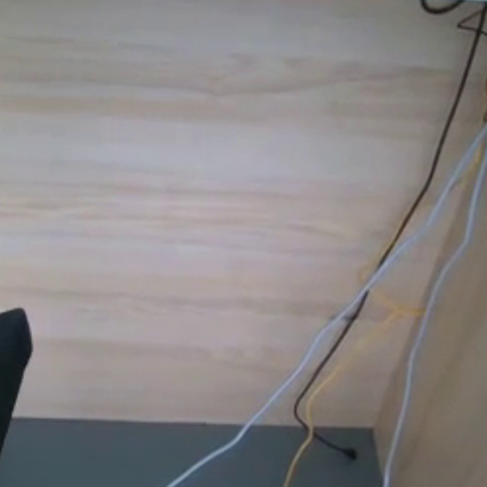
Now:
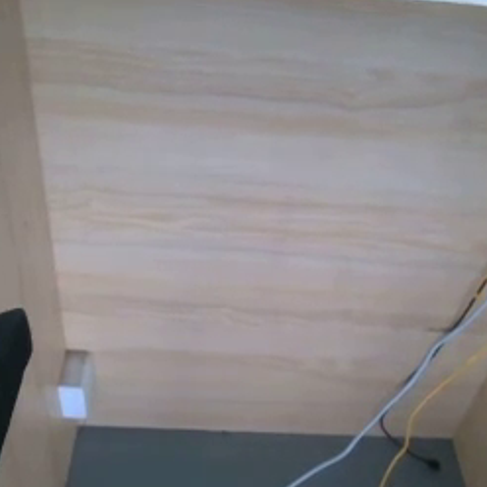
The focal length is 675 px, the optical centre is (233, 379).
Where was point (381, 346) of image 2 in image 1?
[286, 335]
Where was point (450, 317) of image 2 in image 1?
[351, 304]
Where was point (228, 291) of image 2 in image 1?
[124, 279]
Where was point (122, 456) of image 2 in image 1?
[37, 445]
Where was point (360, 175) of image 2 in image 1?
[237, 162]
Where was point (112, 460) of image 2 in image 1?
[26, 449]
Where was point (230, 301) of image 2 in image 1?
[128, 289]
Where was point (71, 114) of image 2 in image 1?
out of view
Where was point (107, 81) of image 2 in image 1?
out of view
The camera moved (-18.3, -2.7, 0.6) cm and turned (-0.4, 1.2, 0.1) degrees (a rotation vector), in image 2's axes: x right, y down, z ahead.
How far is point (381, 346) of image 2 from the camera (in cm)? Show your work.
In image 1: (286, 335)
Lens distortion: small
With the camera's turn undone = (286, 335) rotated by (0.4, -1.2, -0.1) degrees = (272, 330)
Parallax in x = 272 − 381 = -109 px
Pixels from centre = 272 − 233 = 39 px
Depth = (focal length × move right − pixels from centre × move ahead) / parallax = (675 × (-18.3) − 39 × 0.6) / (-109) = (-12352.5 − 23.4) / (-109) = -12375.9 / (-109) = 113.5 cm
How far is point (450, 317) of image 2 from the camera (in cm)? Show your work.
In image 1: (351, 304)
Lens distortion: small
With the camera's turn undone = (351, 304) rotated by (0.4, -1.2, -0.1) degrees = (336, 299)
Parallax in x = 336 − 450 = -114 px
Pixels from centre = 336 − 233 = 103 px
Depth = (focal length × move right − pixels from centre × move ahead) / parallax = (675 × (-18.3) − 103 × 0.6) / (-114) = (-12352.5 − 61.8) / (-114) = -12414.3 / (-114) = 108.9 cm
